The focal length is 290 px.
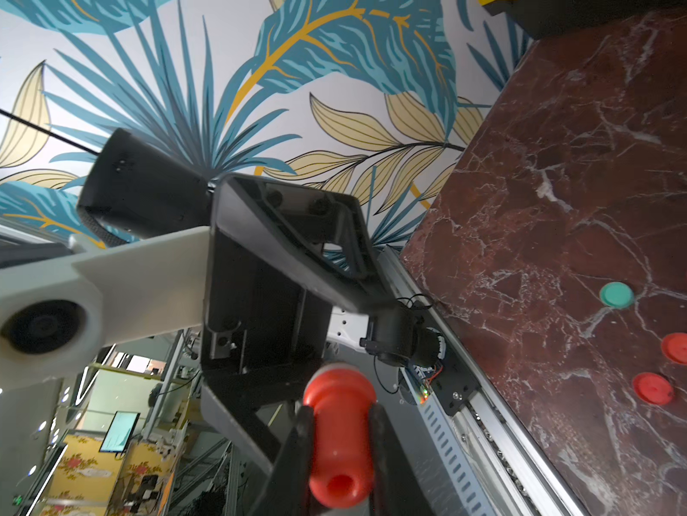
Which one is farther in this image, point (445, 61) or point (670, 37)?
point (445, 61)

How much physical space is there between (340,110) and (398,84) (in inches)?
5.18

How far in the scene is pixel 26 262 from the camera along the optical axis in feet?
0.323

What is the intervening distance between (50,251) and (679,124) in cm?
55.2

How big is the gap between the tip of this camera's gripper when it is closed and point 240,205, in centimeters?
7.8

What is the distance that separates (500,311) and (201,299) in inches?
17.13

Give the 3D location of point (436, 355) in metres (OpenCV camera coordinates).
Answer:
(0.154, 0.151, 0.486)

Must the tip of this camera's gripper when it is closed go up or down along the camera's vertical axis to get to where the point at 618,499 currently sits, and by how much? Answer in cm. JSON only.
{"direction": "down", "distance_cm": 16.4}

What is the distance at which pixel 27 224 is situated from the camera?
1.849 feet

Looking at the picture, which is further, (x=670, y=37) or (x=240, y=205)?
(x=670, y=37)

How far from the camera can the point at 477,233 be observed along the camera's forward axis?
527 mm

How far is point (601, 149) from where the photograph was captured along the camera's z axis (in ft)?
1.281

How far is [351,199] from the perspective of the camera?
0.463 ft

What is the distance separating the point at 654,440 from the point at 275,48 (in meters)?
0.707

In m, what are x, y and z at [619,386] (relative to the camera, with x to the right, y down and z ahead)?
(0.285, 0.123, 0.304)

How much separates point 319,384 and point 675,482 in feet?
1.189

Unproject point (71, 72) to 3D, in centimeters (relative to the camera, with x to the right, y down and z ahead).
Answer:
(-45.7, -29.0, 47.2)

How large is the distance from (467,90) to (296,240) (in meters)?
0.705

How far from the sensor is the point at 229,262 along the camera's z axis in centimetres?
13.0

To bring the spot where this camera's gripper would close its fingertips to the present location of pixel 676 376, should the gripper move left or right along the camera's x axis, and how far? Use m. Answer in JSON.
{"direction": "right", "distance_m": 0.309}

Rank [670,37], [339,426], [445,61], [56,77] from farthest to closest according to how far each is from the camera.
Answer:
[445,61]
[56,77]
[670,37]
[339,426]

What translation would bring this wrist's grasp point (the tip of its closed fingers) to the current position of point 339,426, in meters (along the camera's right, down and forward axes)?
(0.000, -0.004, -0.012)

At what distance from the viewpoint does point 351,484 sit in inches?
3.10

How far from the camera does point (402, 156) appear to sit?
0.678m

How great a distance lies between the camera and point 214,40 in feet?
1.632

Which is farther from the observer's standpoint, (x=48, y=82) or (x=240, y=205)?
(x=48, y=82)

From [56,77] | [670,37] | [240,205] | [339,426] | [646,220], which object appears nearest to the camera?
[339,426]
